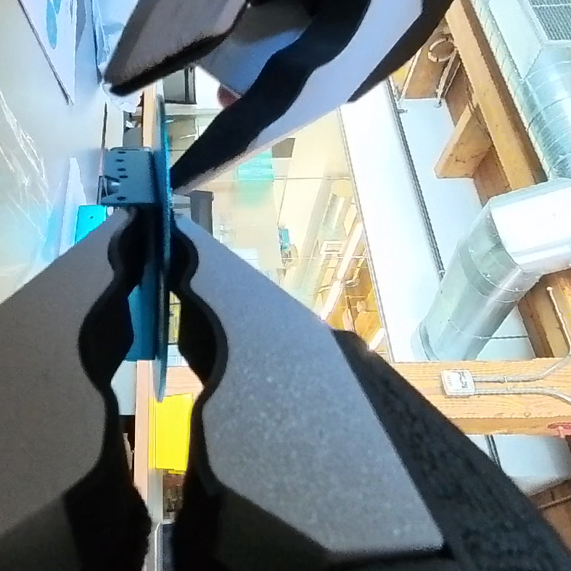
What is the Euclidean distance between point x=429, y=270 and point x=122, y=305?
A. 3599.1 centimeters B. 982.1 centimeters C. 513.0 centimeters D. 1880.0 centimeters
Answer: C
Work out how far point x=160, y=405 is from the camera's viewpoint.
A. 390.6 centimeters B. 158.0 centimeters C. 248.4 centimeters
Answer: B
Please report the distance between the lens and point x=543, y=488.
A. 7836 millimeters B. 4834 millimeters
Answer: B
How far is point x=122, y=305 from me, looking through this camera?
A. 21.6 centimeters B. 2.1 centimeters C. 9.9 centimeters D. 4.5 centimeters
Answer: C
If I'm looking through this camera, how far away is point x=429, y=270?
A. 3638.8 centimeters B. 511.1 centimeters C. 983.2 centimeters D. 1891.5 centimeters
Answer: B
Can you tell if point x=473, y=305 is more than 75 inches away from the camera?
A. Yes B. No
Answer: A
